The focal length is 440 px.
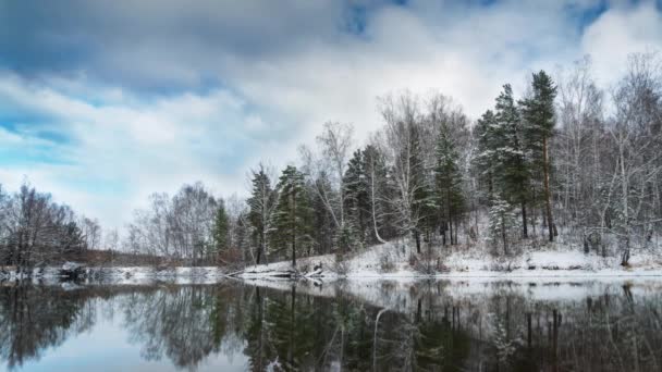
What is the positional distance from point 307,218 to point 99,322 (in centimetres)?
3677

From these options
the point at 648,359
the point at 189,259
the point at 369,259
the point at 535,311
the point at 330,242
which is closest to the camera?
the point at 648,359

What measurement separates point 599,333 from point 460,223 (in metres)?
40.3

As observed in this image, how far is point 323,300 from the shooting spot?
22.0m

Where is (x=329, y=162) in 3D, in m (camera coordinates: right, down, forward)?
(-0.19, -2.66, 50.06)

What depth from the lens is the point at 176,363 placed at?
9562 millimetres

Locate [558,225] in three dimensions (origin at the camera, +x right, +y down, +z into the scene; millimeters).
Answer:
(21573, 3777, 41844)

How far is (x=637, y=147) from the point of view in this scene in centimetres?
3581

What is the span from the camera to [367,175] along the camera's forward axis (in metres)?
54.2

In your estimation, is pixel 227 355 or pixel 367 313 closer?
pixel 227 355

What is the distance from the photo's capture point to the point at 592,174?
39.3 m

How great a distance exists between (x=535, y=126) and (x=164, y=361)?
116 feet

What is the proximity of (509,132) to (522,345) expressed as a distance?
112ft

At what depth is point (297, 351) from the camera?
32.6 feet

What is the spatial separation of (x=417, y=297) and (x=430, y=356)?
1303cm

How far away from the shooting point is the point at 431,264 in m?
38.4

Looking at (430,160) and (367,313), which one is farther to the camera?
(430,160)

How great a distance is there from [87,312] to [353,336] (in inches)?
557

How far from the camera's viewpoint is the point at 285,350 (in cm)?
1012

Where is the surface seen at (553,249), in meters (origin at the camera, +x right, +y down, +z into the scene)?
(18.06, 5.17, 35.72)

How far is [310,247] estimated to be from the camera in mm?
55781

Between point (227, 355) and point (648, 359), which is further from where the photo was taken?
point (227, 355)

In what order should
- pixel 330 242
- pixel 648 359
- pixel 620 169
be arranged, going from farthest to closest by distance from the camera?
pixel 330 242, pixel 620 169, pixel 648 359
